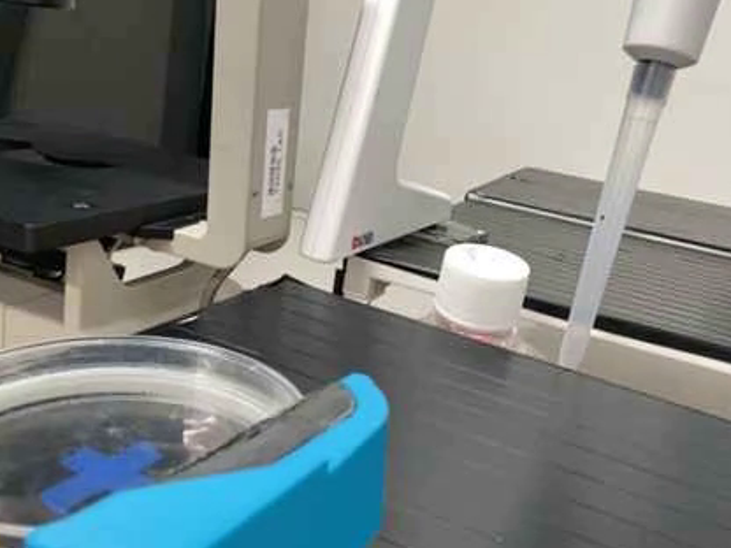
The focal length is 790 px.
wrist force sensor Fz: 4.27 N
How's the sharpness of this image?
Slightly soft and blurry

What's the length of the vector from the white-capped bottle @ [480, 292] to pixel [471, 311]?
The distance is about 1.0 cm.

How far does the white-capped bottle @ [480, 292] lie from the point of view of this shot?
Looks like 33.1 cm.

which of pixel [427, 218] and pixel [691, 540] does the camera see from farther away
The farther one is pixel [427, 218].

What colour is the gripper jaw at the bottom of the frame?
Bright blue

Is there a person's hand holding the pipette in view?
No, there's no hand in view.

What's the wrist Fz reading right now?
4.27 N

